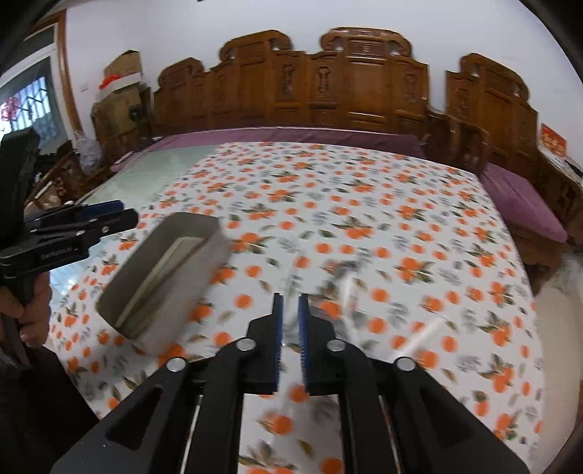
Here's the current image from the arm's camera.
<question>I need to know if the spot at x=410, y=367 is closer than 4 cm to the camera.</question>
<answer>No.</answer>
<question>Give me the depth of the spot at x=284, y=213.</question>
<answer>39.4 cm.</answer>
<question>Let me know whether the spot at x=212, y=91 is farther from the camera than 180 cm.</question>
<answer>No.</answer>
